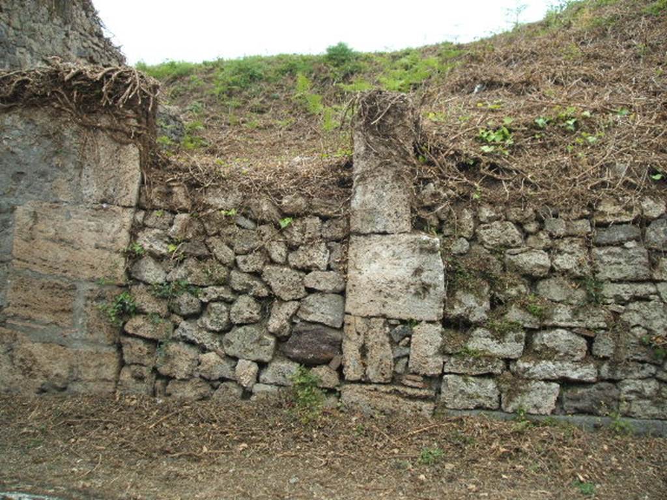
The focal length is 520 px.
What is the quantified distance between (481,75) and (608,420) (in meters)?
4.57

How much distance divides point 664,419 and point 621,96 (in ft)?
10.0

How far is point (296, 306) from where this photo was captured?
13.3ft

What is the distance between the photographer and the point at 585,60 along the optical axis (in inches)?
264

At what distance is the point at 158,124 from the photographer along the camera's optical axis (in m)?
6.19

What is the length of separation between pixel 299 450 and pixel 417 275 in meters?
1.50

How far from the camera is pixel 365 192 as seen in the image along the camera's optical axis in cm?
410

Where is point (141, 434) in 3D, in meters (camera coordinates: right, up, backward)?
(-1.38, -1.33, -3.71)

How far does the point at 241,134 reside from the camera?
671cm

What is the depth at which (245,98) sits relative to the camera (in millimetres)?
7980

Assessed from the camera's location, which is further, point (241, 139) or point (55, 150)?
point (241, 139)

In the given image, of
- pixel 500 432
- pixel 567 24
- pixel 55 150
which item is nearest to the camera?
pixel 500 432

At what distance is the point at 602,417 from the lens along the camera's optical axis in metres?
3.71

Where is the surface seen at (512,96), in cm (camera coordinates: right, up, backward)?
(206, 176, -595)

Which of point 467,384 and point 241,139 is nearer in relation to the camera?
point 467,384

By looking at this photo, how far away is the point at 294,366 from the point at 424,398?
3.31 ft

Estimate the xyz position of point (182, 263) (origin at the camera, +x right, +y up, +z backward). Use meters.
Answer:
(-1.23, -0.11, -4.22)

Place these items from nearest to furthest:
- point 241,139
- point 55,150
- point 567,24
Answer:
point 55,150 < point 241,139 < point 567,24

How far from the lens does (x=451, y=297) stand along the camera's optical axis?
12.9 ft

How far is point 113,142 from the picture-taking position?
432 centimetres

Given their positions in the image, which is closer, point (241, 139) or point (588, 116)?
point (588, 116)

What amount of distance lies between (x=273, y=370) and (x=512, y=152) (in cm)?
266

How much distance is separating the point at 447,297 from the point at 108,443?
8.71ft
